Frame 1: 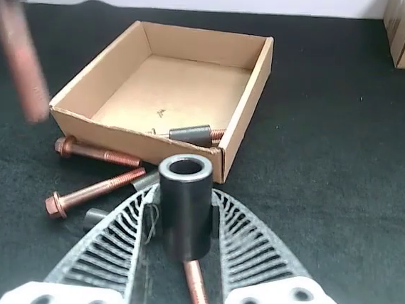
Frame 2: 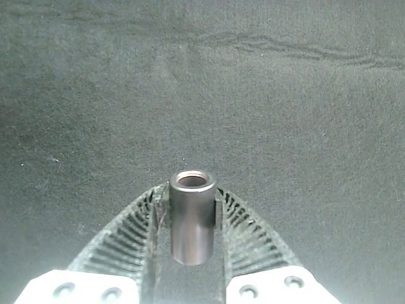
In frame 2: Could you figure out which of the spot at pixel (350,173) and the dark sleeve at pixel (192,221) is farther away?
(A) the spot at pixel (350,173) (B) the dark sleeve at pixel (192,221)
A

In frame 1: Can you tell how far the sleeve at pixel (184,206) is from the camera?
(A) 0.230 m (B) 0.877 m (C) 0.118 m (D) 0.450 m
C

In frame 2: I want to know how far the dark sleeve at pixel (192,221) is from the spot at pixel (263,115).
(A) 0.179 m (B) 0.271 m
A

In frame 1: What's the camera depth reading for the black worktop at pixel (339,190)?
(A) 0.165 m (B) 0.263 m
B

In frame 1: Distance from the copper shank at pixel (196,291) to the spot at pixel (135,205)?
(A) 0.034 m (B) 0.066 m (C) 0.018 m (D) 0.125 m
D

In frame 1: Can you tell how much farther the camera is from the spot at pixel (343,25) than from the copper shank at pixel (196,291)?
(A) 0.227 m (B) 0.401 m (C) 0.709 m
A

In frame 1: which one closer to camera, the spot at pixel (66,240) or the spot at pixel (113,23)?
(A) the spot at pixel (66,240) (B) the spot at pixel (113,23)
A

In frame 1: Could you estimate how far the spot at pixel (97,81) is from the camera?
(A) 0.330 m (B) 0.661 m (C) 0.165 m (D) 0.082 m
A

